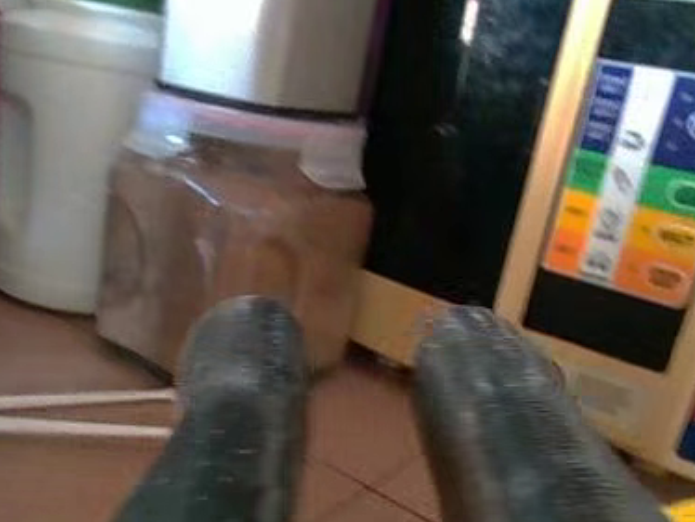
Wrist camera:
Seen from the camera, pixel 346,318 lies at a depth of 421 mm.
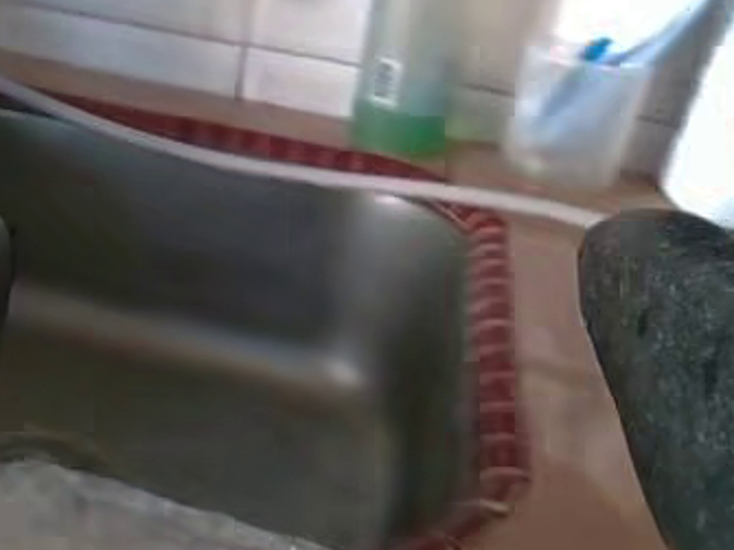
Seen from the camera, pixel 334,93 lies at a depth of 596 mm.
